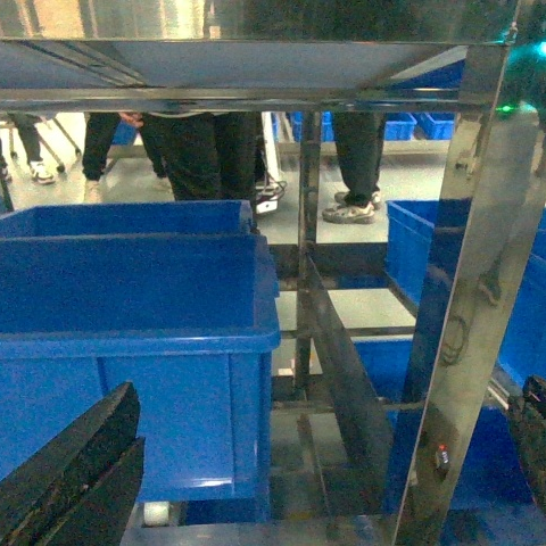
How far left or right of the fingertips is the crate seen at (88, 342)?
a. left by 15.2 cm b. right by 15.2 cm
a
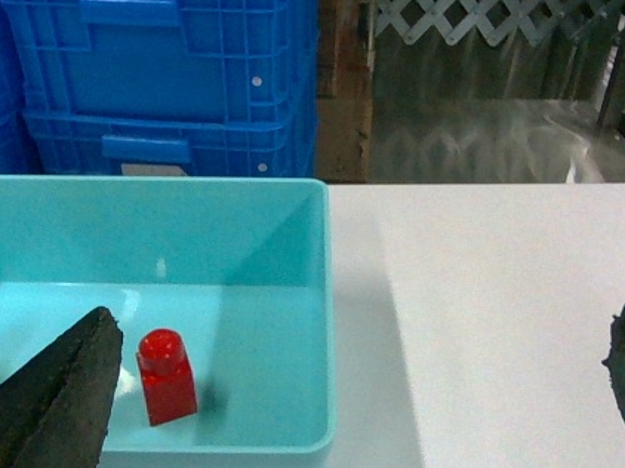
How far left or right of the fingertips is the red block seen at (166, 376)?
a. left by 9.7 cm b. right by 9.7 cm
a
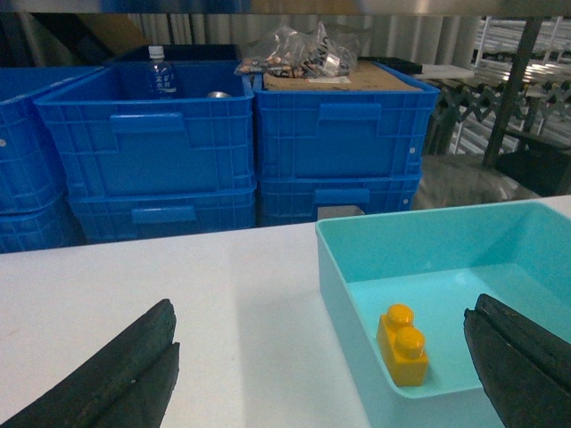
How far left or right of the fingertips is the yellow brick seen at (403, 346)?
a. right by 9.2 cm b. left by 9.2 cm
a
